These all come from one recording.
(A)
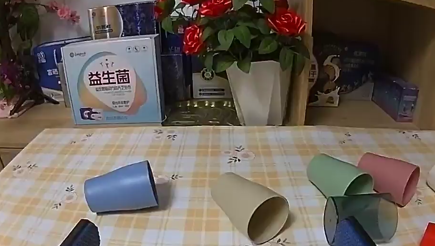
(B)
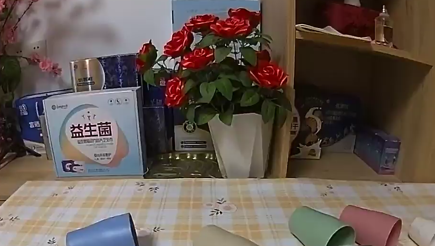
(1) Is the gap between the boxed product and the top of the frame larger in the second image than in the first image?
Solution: yes
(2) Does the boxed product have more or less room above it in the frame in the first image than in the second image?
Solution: less
